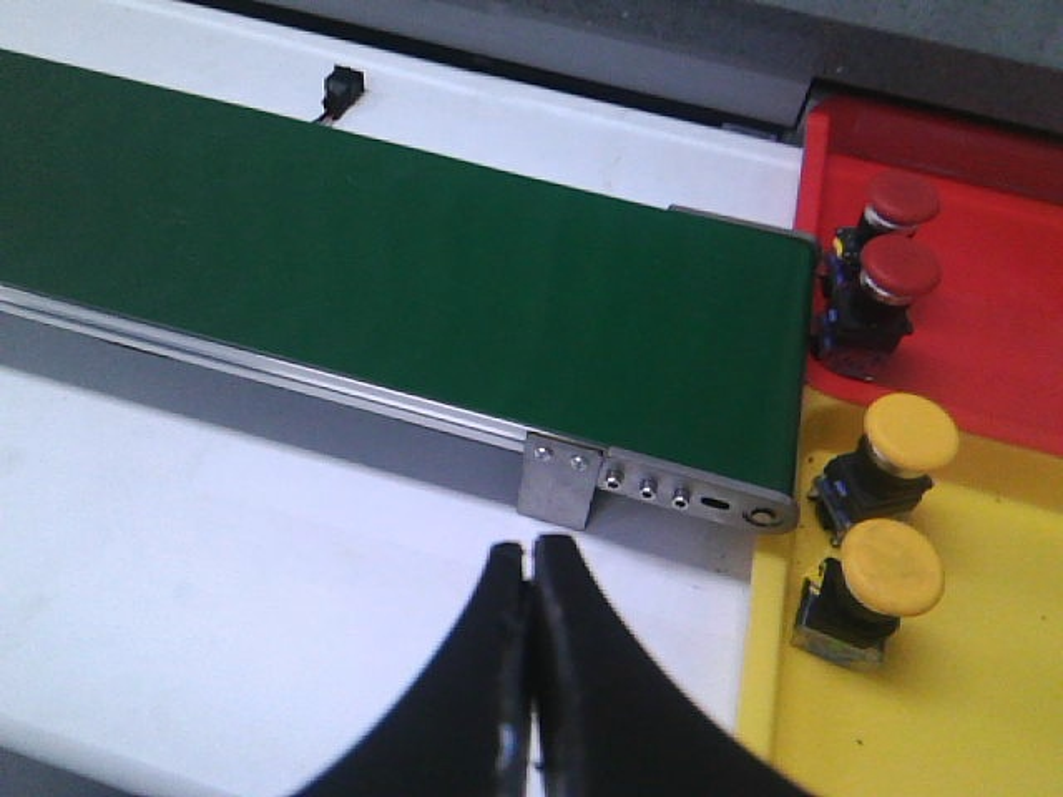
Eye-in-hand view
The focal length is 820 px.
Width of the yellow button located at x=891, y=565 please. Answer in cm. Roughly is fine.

4cm

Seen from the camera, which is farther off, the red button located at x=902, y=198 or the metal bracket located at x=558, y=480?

The red button

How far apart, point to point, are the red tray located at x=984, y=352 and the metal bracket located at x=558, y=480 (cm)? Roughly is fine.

27cm

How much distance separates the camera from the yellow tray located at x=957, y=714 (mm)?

344mm

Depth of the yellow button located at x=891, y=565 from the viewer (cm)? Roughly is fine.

30cm

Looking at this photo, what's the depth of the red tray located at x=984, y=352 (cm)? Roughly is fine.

46cm

